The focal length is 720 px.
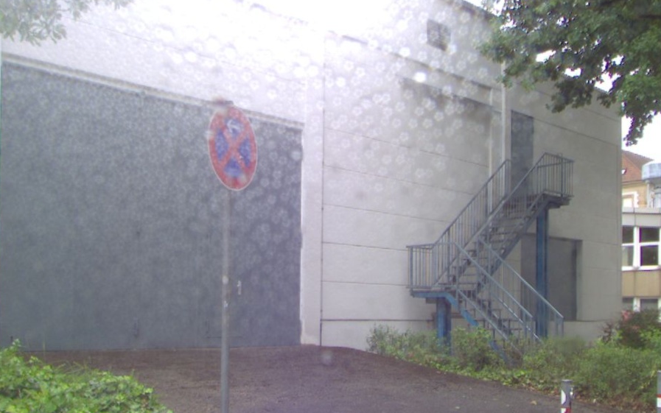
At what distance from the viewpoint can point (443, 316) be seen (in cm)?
1568

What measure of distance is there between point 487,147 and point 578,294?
221 inches

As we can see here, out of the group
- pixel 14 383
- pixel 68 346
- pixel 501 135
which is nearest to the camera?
pixel 14 383

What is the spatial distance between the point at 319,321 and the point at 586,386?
5.60 m

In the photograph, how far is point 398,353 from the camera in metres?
13.0

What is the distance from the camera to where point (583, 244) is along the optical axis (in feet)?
69.9

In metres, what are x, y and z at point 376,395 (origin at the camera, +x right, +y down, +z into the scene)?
(0.60, 2.38, 9.31)

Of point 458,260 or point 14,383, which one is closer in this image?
point 14,383

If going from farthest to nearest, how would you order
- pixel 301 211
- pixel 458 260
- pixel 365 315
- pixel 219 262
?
1. pixel 458 260
2. pixel 365 315
3. pixel 301 211
4. pixel 219 262

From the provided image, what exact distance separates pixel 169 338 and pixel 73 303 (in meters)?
1.78

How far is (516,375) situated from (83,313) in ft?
22.6

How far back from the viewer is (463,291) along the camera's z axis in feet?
57.6

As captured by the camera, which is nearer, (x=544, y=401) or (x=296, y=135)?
(x=544, y=401)

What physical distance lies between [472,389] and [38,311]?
6.59 m

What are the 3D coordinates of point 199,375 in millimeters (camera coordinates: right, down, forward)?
(-1760, 2171, 9462)

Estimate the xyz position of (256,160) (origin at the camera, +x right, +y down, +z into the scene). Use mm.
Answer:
(-560, -326, 5461)

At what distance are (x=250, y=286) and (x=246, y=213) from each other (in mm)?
1317

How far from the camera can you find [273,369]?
10.6 metres

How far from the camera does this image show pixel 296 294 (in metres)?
14.1

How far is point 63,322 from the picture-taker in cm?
1094

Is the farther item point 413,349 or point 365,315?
point 365,315

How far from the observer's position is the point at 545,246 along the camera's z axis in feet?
60.8

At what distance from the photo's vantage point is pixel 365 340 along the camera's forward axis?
1528 centimetres
